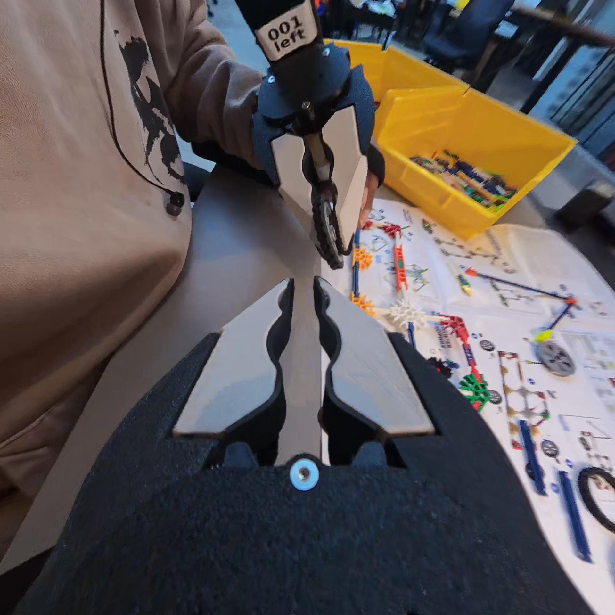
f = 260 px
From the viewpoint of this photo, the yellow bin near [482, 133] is 50.6 cm away.
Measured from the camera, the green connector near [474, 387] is 22.3 cm away.
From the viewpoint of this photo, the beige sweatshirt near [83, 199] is 15.6 cm away.
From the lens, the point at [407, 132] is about 42.2 cm away.
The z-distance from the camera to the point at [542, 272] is 36.8 cm.
